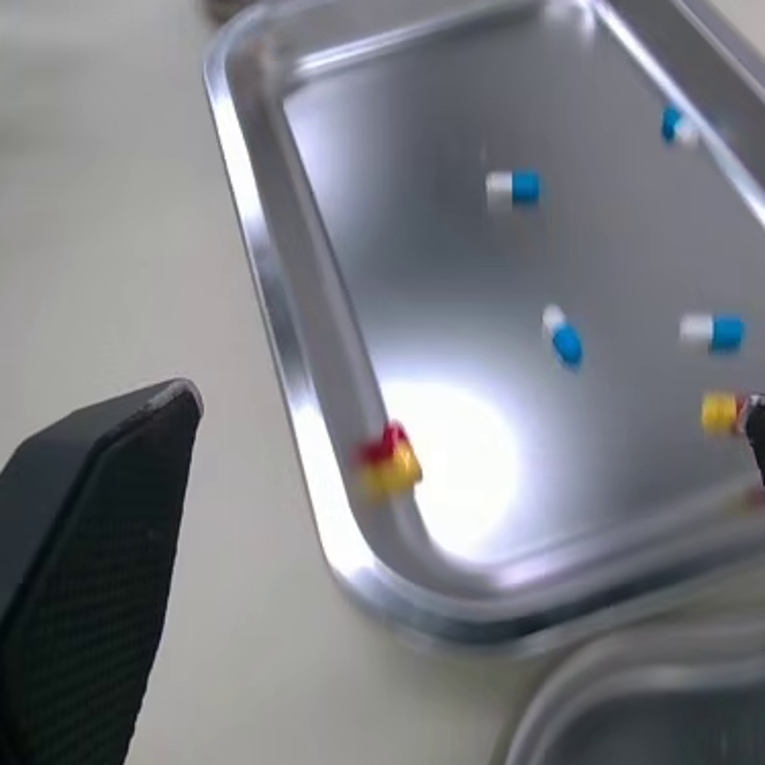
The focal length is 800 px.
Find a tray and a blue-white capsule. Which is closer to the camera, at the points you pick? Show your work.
Tray: at (574, 506), depth: about 24.2 cm
Blue-white capsule: at (511, 190), depth: about 31.4 cm
Comparison: 24.2 < 31.4
Answer: tray
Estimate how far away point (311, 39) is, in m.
0.367
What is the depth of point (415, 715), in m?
0.211
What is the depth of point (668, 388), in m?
0.261
